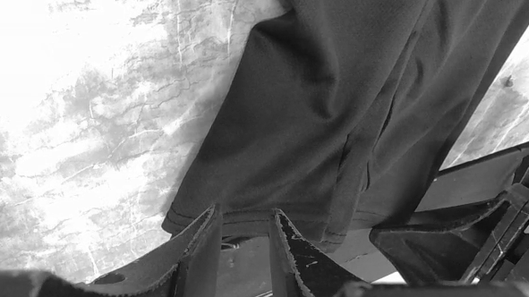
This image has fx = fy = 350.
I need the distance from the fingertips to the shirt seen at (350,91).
0.092 m from the fingertips.
